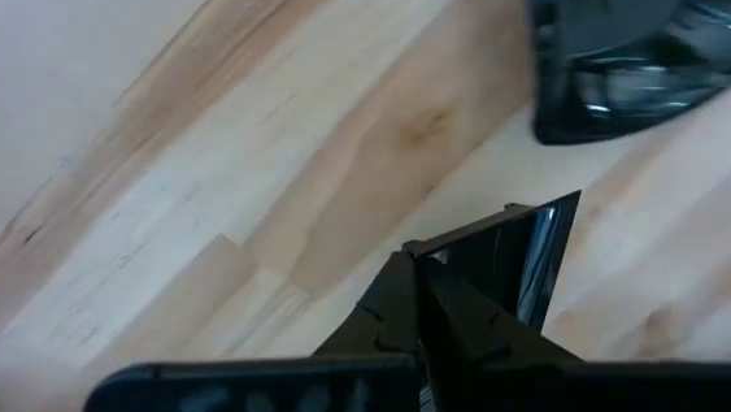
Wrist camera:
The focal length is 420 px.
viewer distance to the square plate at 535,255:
125 millimetres
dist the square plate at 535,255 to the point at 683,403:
92 millimetres
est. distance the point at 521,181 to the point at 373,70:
67 millimetres
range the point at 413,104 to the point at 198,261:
84 millimetres
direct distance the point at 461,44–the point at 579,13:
36 millimetres
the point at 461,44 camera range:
121 millimetres
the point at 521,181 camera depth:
147 millimetres
